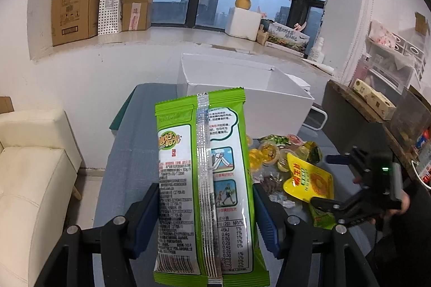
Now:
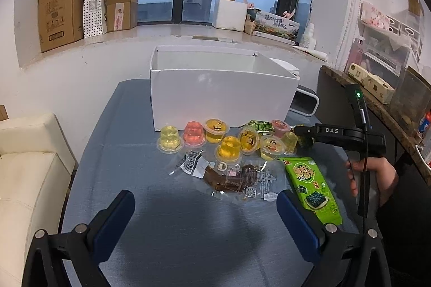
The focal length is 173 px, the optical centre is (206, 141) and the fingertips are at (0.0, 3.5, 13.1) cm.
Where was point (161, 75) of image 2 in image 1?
[198, 89]
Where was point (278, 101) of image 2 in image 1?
[294, 118]
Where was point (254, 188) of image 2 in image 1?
[274, 196]
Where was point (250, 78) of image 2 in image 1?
[272, 97]
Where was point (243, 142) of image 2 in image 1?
[264, 154]
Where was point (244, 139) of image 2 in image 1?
[265, 152]
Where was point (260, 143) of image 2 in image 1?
[279, 156]
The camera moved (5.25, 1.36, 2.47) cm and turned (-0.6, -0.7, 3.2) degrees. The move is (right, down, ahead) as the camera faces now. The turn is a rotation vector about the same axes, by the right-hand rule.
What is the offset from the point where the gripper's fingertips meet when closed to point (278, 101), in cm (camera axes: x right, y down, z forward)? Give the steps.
Same point in image 1: (294, 118)
Lens distortion: too large to triangulate
Estimated depth ≈ 32.6 cm
Right of the camera ≈ 14.6 cm
Down from the camera ≈ -8.0 cm
From the fingertips = (right, down, depth) - fingertips = (14.6, -8.0, 32.6) - (0.0, 3.5, 13.1) = (14.6, -11.5, 19.5) cm
Would closing now pinch that exact spot? no
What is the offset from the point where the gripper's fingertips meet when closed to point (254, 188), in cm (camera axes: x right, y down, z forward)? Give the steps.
Same point in image 1: (274, 196)
Lens distortion: too large to triangulate
Estimated depth ≈ 24.3 cm
Right of the camera ≈ 7.0 cm
Down from the camera ≈ 7.0 cm
From the fingertips = (right, down, depth) - fingertips = (7.0, 7.0, 24.3) - (0.0, 3.5, 13.1) = (7.0, 3.5, 11.2) cm
Would closing now pinch that exact spot? no
